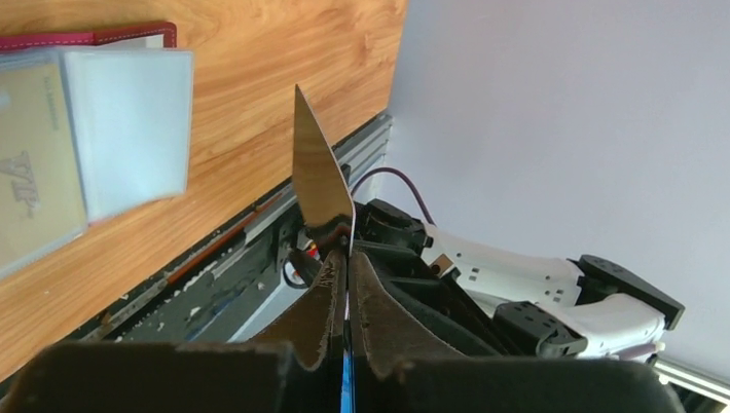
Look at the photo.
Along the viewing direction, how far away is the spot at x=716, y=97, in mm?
614
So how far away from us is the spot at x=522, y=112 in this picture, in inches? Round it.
28
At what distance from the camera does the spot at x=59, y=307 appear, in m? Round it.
0.24
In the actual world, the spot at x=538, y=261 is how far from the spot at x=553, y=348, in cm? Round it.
24
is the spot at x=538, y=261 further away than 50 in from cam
no
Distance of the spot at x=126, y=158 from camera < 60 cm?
yes
